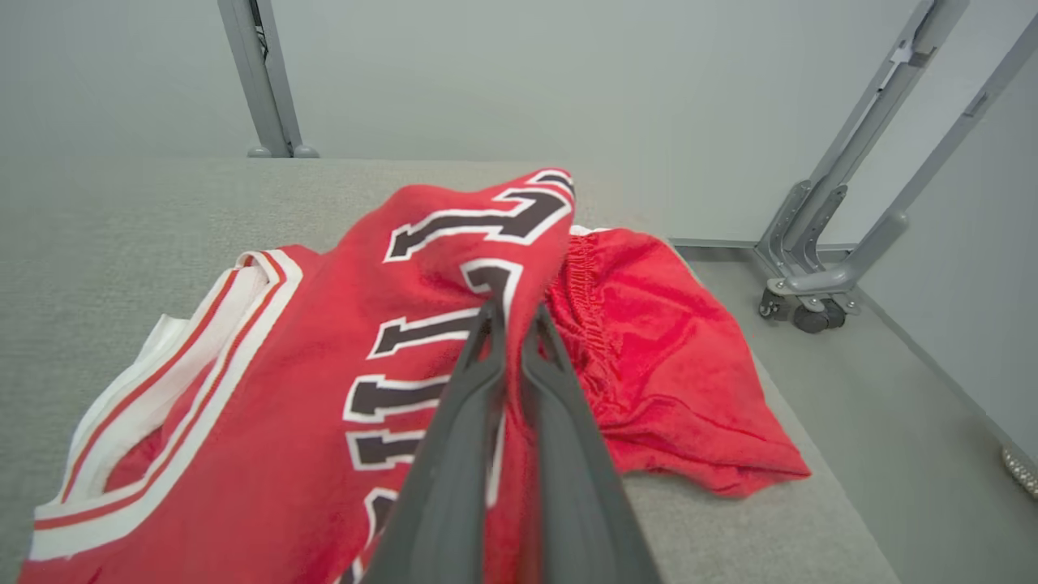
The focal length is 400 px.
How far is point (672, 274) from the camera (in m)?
0.267
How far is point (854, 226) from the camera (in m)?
0.801
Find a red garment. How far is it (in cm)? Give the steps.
Position in the image: (658, 351)
Edges: (596, 232), (726, 495)
Span in pixels = √((726 - 596)² + (495 - 232)²) = 293 px
Physical span ≈ 15.4 cm
Depth = focal length · physical span / span in pixels = 400 · 15.4 / 293 = 21.0 cm
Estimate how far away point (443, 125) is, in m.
0.644
